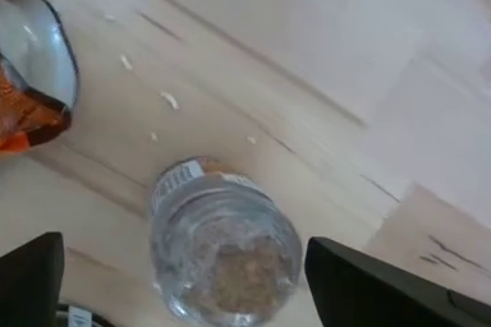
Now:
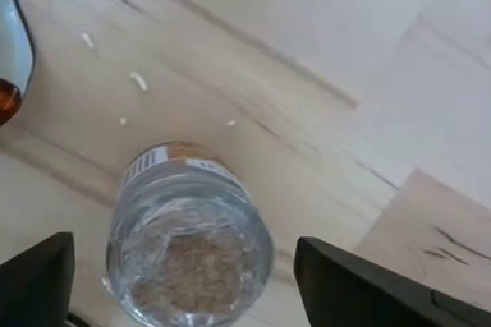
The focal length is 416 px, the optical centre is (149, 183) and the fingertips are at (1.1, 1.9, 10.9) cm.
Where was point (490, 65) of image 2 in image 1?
[482, 94]
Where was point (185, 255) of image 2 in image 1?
[231, 262]
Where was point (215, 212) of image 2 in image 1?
[256, 224]
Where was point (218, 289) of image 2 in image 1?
[257, 292]
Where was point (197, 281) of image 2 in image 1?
[240, 285]
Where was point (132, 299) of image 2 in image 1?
[181, 301]
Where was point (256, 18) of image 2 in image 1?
[278, 46]
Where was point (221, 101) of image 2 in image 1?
[244, 119]
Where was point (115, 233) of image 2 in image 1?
[161, 241]
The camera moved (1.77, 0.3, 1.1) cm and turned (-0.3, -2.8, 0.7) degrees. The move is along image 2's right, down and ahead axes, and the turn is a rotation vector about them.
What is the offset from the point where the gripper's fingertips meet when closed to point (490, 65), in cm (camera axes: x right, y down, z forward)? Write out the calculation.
In image 1: (482, 94)
Lens distortion: small
Without the rotation = (482, 94) rotated by (0.3, 2.8, -0.7) degrees = (516, 84)
Disparity in x = 516 − 490 = 26 px
Pixels from centre = 516 − 149 = 367 px
Depth = (focal length × move right − pixels from centre × move ahead) / disparity = (416 × 1.77 − 367 × 1.1) / 26 = (736.32 − 403.7) / 26 = 332.62 / 26 = 12.8 cm
Right of the camera = (x − centre x) × depth / focal length = (490 − 149) × 12.8 / 416 = 10.5 cm
Down from the camera = (y − centre y) × depth / focal length = (65 − 183) × 12.8 / 416 = -3.6 cm
Offset = (right, down, depth) − fingertips = (10.5, -3.6, 12.8) − (1.1, 1.9, 10.9) = (9.4, -5.5, 1.9) cm
Between the fingers? no
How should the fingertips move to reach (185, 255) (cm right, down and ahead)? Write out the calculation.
In image 1: (231, 262)
Lens distortion: small
Without the rotation = (231, 262) rotated by (0.3, 2.8, -0.7) degrees = (253, 259)
Disparity in x = 253 − 185 = 68 px
Pixels from centre = 253 − 149 = 104 px
Depth = (focal length × move right − pixels from centre × move ahead) / disparity = (416 × 1.77 − 104 × 1.1) / 68 = (736.32 − 114.4) / 68 = 621.92 / 68 = 9.1 cm
Right of the camera = (x − centre x) × depth / focal length = (185 − 149) × 9.1 / 416 = 0.8 cm
Down from the camera = (y − centre y) × depth / focal length = (255 − 183) × 9.1 / 416 = 1.6 cm
Offset = (right, down, depth) − fingertips = (0.8, 1.6, 9.1) − (1.1, 1.9, 10.9) = (-0.3, -0.3, -1.8) cm
Between the fingers? yes
